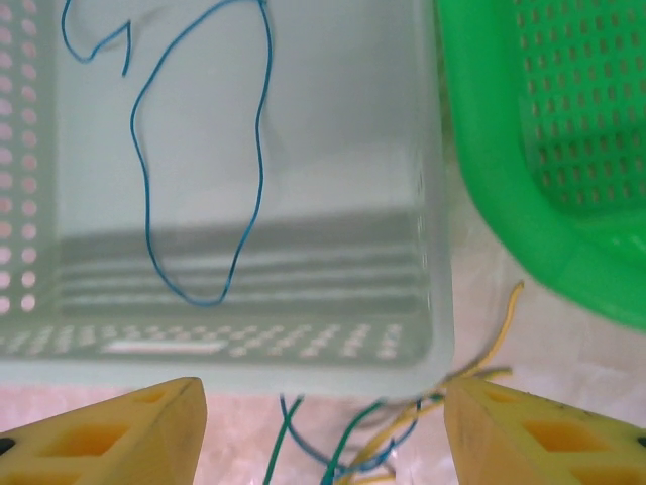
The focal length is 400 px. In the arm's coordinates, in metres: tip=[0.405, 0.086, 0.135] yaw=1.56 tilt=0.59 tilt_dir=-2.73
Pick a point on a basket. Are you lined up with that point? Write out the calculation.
Basket: at (337, 307)
Going straight down, the gripper lands at: (357, 362)
Error right in the picture ~ -0.025 m
Error up in the picture ~ 0.013 m
Picture right, in the arm's axes = (cos(yaw), sin(yaw)) = (cos(1.56), sin(1.56)) = (0.011, 1.000)
Picture up, in the arm's axes = (-sin(yaw), cos(yaw)) = (-1.000, 0.011)
Move = error right * picture right + error up * picture up = -0.025 * (0.011, 1.000) + 0.013 * (-1.000, 0.011) = (-0.013, -0.025) m
Target = tip + move = (0.405, 0.086) + (-0.013, -0.025) = (0.392, 0.061) m
Length of the move = sqrt((-0.013)**2 + (-0.025)**2) = 0.028 m
Lined up (within 0.02 m)? 0.028 >= 0.02, so no
